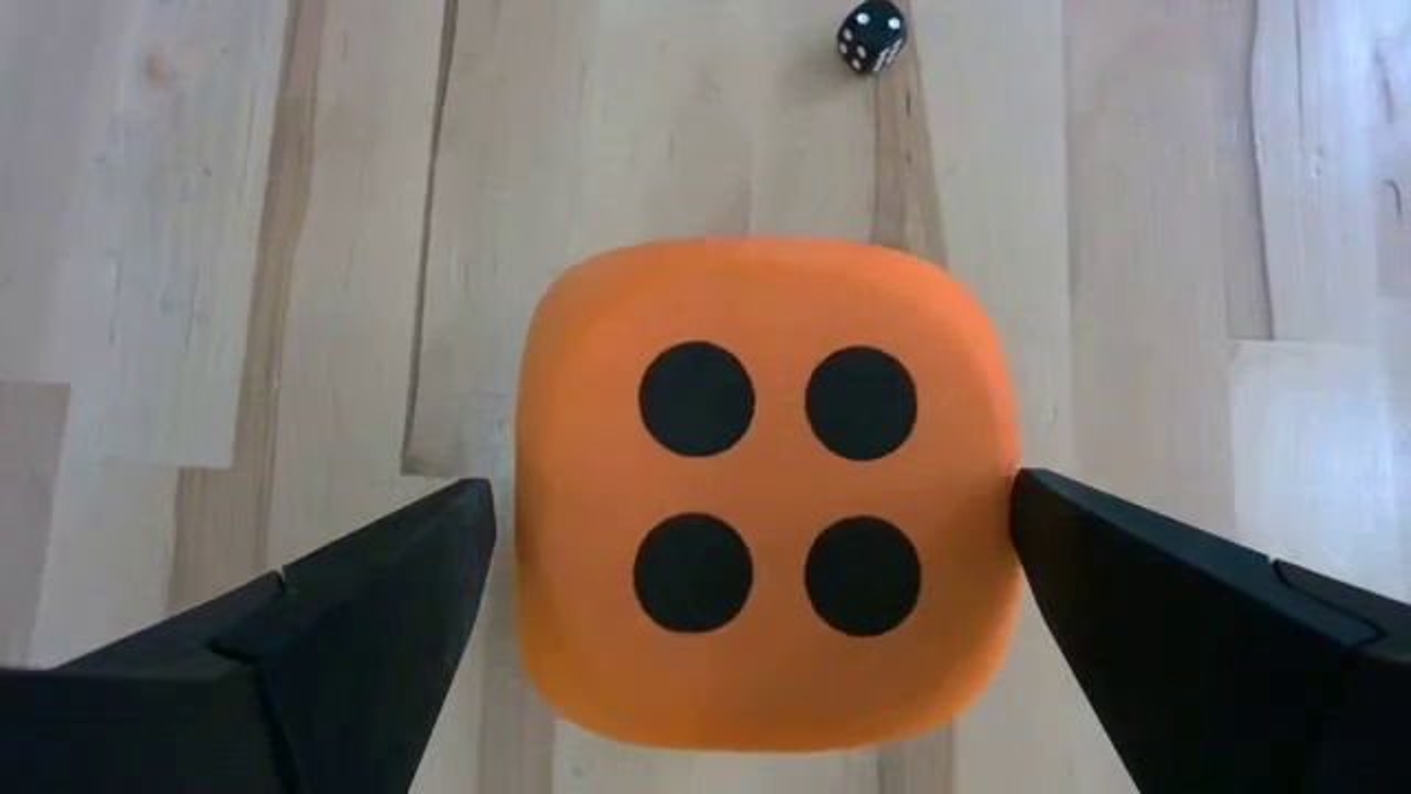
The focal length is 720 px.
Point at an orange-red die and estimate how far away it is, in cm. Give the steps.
Position in the image: (766, 466)
Edges: (768, 241), (768, 748)
Span in the image = 748 − 241 = 507 px
True span ≈ 7.6 cm
Depth = focal length × true span ÷ span in the image = 720 × 7.6 ÷ 507 = 10.8 cm
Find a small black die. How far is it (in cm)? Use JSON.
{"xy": [869, 58], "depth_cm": 19.3}
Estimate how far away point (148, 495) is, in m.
0.182
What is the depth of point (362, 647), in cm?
7.3
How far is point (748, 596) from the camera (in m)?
0.104
